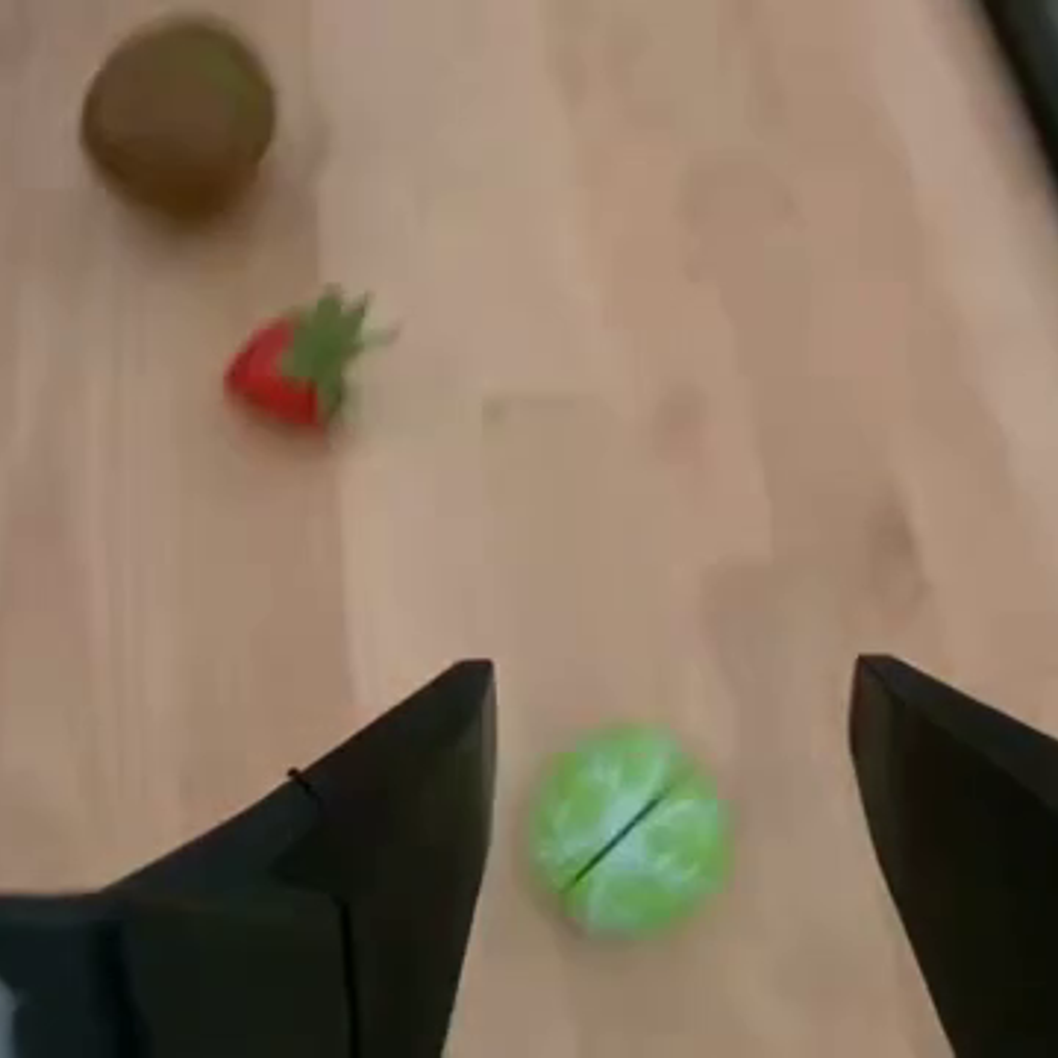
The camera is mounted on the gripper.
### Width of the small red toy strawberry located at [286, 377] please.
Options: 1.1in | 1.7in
1.1in

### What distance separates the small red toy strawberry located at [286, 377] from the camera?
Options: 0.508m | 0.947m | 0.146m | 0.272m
0.272m

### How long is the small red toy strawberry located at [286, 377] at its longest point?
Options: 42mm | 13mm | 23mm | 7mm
42mm

